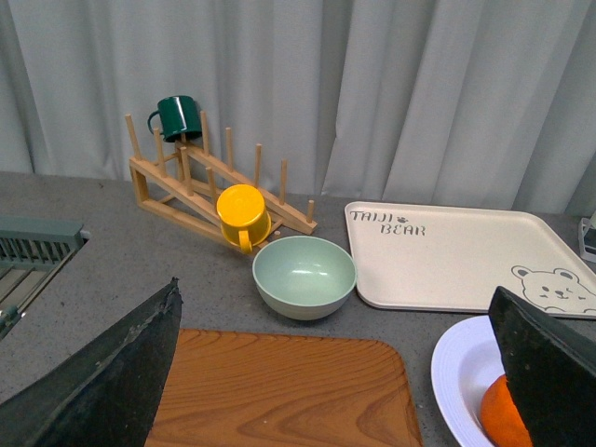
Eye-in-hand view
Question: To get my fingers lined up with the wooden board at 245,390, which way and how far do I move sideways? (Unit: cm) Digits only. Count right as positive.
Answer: -6.4

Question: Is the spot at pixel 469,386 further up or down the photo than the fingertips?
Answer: down

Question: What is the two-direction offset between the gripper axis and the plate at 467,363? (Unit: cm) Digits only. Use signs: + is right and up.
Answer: (17.8, -26.7)

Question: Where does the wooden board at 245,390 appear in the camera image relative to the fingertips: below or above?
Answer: below

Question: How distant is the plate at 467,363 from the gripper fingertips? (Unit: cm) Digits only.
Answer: 37.8

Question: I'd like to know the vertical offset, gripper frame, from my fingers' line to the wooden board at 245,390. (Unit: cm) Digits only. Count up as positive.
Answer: -26.9

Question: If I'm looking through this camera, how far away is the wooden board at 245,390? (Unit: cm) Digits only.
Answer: 38.3

